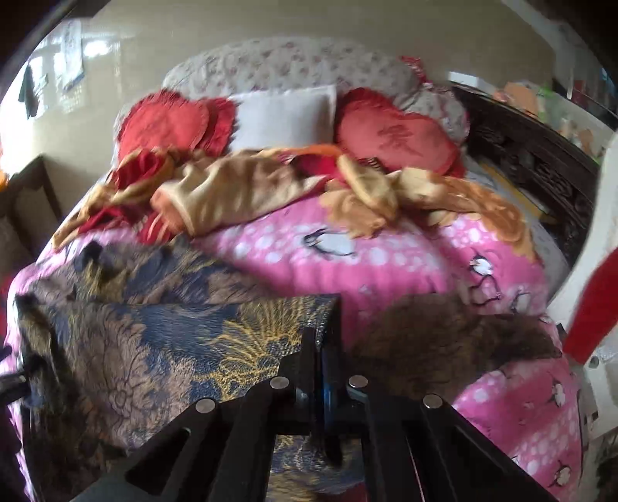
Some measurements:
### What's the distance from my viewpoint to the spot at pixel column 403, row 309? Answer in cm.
The spot at pixel column 403, row 309 sits about 17.8 cm away.

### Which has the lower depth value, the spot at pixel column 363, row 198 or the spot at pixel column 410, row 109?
Looks like the spot at pixel column 363, row 198.

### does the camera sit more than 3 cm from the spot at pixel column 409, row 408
Yes.

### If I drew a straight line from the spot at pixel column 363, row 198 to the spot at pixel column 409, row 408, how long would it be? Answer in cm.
My estimate is 24.7 cm.

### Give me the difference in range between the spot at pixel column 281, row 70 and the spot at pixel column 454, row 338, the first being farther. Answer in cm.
The spot at pixel column 281, row 70 is farther by 35.8 cm.

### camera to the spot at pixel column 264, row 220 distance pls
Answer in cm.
About 26.6 cm from the camera.

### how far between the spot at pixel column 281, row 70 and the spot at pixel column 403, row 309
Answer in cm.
Best guess: 74.7 cm.

